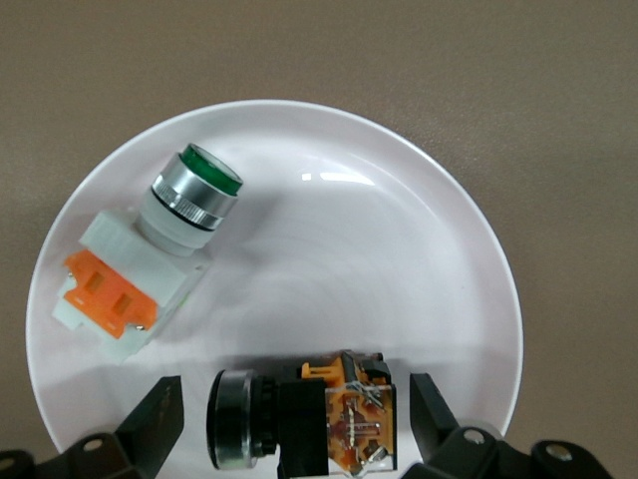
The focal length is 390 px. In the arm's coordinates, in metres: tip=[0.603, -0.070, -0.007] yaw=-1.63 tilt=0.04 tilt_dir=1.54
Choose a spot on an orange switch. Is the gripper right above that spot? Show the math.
Orange switch: pixel (310, 419)
Where the gripper would land: (295, 381)
Error right in the image ≈ 0.008 m
Error up in the image ≈ 0.000 m
Image right, in the arm's axes = (cos(yaw), sin(yaw)) = (cos(-1.63), sin(-1.63)) = (-0.059, -0.998)
Image up, in the arm's axes = (-sin(yaw), cos(yaw)) = (0.998, -0.059)
Move = error right × image right + error up × image up = 0.008 × (-0.059, -0.998) + 0.000 × (0.998, -0.059) = (0.000, -0.008) m
Target = tip + move = (0.603, -0.070) + (0.000, -0.008) = (0.603, -0.078) m
Length of the move = √(0.000² + (-0.008)²) = 0.008 m
Lined up (within 0.02 m)? 0.008 < 0.02, so yes
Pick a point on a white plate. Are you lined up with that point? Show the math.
White plate: pixel (399, 250)
Where the gripper would land: (295, 381)
Error right in the image ≈ 0.043 m
Error up in the image ≈ 0.057 m
Image right, in the arm's axes = (cos(yaw), sin(yaw)) = (cos(-1.63), sin(-1.63)) = (-0.059, -0.998)
Image up, in the arm's axes = (-sin(yaw), cos(yaw)) = (0.998, -0.059)
Move = error right × image right + error up × image up = 0.043 × (-0.059, -0.998) + 0.057 × (0.998, -0.059) = (0.054, -0.046) m
Target = tip + move = (0.603, -0.070) + (0.054, -0.046) = (0.657, -0.116) m
Length of the move = √(0.054² + (-0.046)²) = 0.071 m
Lined up (within 0.02 m)? 0.071 ≥ 0.02, so no
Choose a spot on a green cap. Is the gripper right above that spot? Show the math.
Green cap: pixel (211, 170)
Where the gripper would land: (295, 381)
Error right in the image ≈ -0.024 m
Error up in the image ≈ 0.088 m
Image right, in the arm's axes = (cos(yaw), sin(yaw)) = (cos(-1.63), sin(-1.63)) = (-0.059, -0.998)
Image up, in the arm's axes = (-sin(yaw), cos(yaw)) = (0.998, -0.059)
Move = error right × image right + error up × image up = -0.024 × (-0.059, -0.998) + 0.088 × (0.998, -0.059) = (0.089, 0.019) m
Target = tip + move = (0.603, -0.070) + (0.089, 0.019) = (0.692, -0.051) m
Length of the move = √(0.089² + 0.019²) = 0.091 m
Lined up (within 0.02 m)? 0.091 ≥ 0.02, so no
